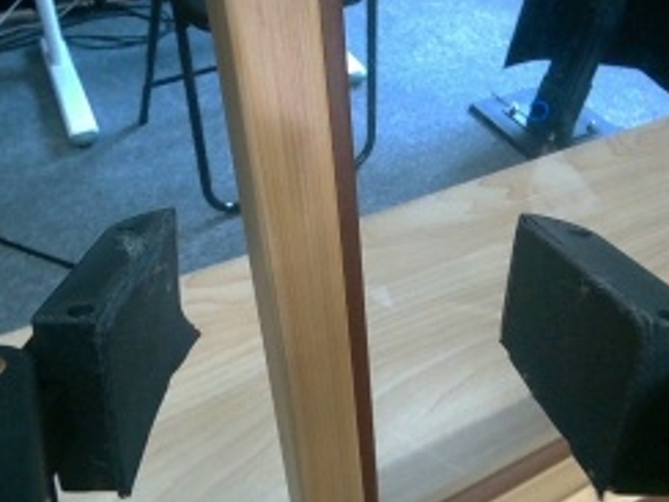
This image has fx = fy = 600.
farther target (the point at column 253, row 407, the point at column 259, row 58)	The point at column 253, row 407
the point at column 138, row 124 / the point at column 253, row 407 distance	49.2 inches
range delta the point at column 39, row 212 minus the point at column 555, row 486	38.4 inches
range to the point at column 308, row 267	5.1 inches
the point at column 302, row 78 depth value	4.5 inches
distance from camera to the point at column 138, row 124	55.8 inches
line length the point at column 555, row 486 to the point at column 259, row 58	7.3 inches
